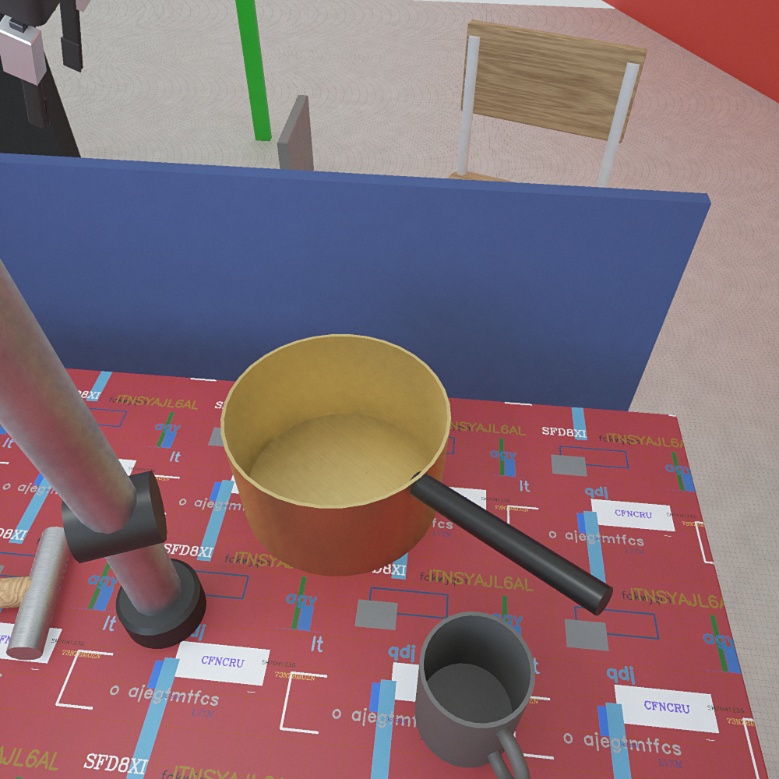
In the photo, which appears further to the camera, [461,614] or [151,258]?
[151,258]

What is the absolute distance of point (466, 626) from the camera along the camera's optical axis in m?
0.503

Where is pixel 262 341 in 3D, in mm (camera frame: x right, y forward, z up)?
(-175, 935, 66)

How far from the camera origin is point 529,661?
18.38 inches

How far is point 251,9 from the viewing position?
2.582 m

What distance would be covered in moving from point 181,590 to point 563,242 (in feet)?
1.779

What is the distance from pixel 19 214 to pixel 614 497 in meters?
0.755

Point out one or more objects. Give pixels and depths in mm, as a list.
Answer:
- pot (359, 450): 703 mm

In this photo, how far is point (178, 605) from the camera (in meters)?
0.554

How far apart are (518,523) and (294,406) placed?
10.06 inches

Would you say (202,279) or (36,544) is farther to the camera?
(202,279)

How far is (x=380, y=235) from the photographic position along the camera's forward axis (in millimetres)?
791

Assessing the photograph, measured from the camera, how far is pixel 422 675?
460 mm

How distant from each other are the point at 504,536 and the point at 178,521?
12.82 inches

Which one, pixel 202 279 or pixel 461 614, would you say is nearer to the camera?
pixel 461 614

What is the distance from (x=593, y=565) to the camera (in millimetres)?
620

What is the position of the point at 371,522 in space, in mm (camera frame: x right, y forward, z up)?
(-14, 551, -108)

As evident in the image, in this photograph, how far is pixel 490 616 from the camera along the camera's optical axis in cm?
48.9
